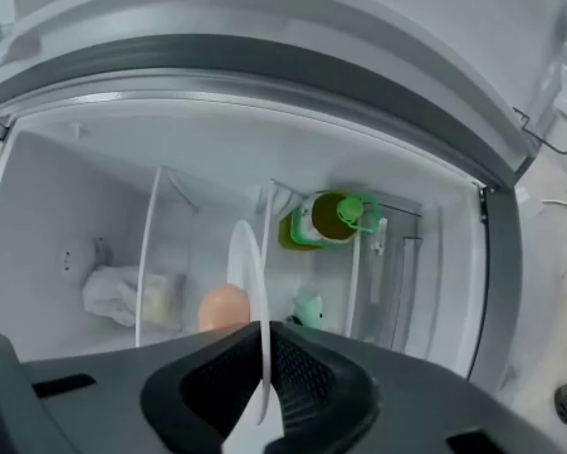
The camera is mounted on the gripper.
How far off is the point at <419, 292> from whoever took this picture (inches)?

13.1in

When you look at this photo, can you tell me which of the two, the point at <337, 244> or the point at <274, 291>, is positioned farther away from the camera that took it?

the point at <274, 291>

Which is nearest the camera out of the point at <294, 264> and the point at <115, 160>?

the point at <115, 160>

Let me know the depth of the point at <145, 194>. I need it in inches.

17.9in

How far does the point at <274, 291> sit from the point at <216, 250> (inches)?

8.4in

is the point at <216, 250> closer than 9.7in to the camera

no

